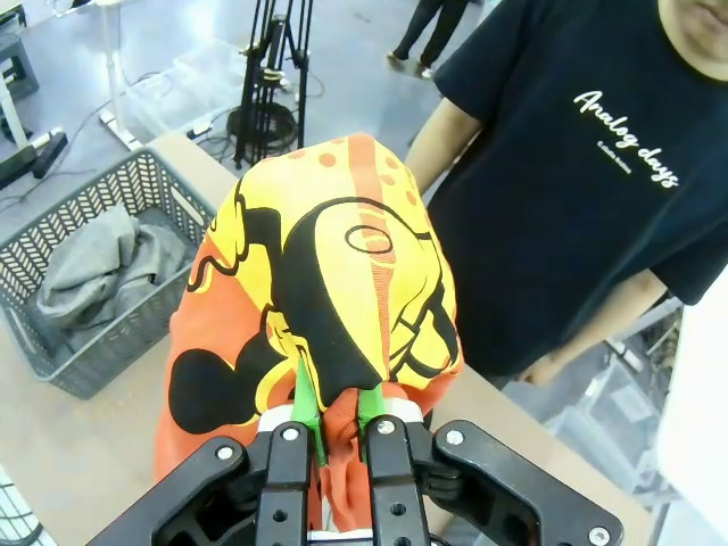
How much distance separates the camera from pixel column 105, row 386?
The depth of pixel column 105, row 386 is 0.468 metres.
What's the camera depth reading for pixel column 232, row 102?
Seen from the camera, pixel column 232, row 102 lies at a depth of 1.933 metres.
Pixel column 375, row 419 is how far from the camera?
From where the picture was taken, pixel column 375, row 419 is about 0.106 metres away.
